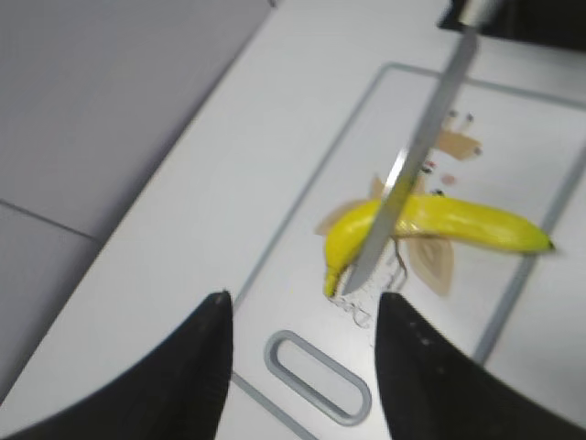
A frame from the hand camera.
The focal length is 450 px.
Question: How far does the TCP still need to travel forward to reach the level of the banana near x=456, y=219 (mm)? Return JSON.
Answer: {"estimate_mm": 224}

Question: how much further does the gripper need to advance to be level with the blade near x=397, y=182
Report lengths in mm. Return JSON.
Answer: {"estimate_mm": 274}

Question: Is the blade near x=397, y=182 further left than the gripper is? Return JSON.
Answer: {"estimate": false}

